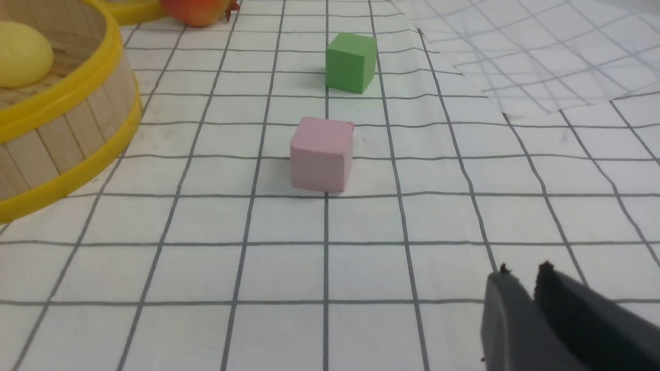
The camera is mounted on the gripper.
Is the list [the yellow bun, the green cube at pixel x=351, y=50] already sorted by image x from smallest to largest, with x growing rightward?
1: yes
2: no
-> 1
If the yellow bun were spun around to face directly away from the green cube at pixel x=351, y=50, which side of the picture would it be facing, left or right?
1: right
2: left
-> 2
